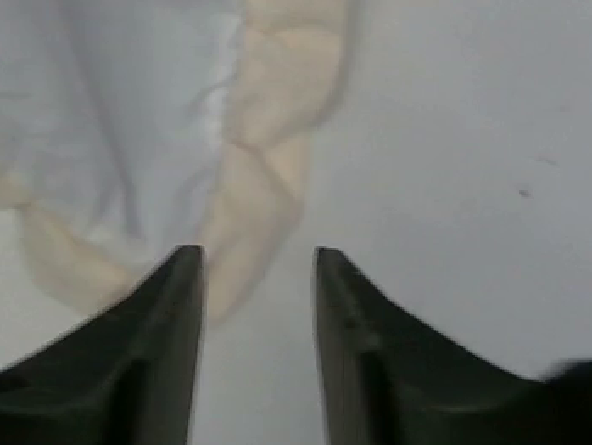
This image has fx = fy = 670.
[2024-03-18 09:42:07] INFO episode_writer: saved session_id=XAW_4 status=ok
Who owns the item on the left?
Can't tell from the photo.

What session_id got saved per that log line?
The saved session_id is XAW_4.

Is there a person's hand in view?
No, none visible.

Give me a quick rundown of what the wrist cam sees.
A pale cloth with a cream, ruffled border lies on a plain light grey surface, filling the upper left. Two dark gripper fingers come in from the bottom, and there's a small dark speck on the surface at right. The image is fairly blurry.

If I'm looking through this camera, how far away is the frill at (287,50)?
About 10.3 inches from the camera.

